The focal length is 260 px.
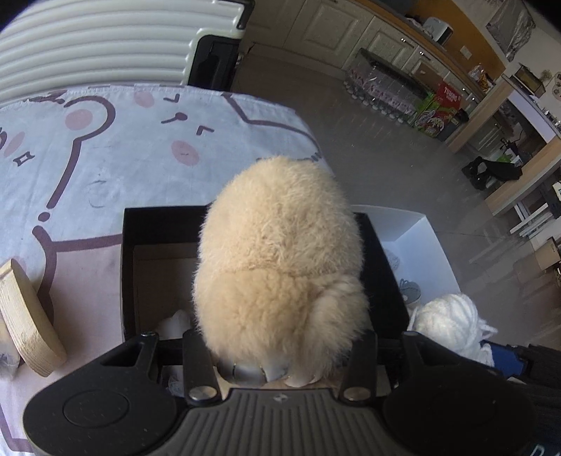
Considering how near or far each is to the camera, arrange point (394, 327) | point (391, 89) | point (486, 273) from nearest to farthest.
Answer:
1. point (394, 327)
2. point (486, 273)
3. point (391, 89)

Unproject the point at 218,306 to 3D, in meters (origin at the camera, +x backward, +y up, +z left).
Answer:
(-0.088, -0.018, 0.021)

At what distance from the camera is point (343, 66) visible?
1.11 metres

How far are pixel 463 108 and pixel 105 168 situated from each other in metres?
2.03

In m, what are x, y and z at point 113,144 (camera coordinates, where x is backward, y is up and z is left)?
(-0.246, 0.134, 0.199)

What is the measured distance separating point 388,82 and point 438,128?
23.13 inches

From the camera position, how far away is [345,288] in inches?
3.78

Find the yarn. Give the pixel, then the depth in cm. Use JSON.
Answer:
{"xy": [449, 326], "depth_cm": 10.9}

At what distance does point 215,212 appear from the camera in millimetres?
109

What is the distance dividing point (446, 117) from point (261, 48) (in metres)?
1.16

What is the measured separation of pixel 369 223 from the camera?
0.23 m

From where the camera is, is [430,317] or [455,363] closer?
[455,363]

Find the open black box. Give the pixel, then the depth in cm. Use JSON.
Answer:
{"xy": [140, 224], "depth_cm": 15.9}

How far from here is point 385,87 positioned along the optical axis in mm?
1007

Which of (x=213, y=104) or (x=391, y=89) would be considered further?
(x=391, y=89)

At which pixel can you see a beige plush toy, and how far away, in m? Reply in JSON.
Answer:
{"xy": [277, 252], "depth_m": 0.093}

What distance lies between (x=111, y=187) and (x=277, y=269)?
8.98 inches

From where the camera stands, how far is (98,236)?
0.20 metres

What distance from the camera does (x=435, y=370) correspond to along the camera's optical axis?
6.1 centimetres

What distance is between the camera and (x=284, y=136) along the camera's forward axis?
0.37 meters
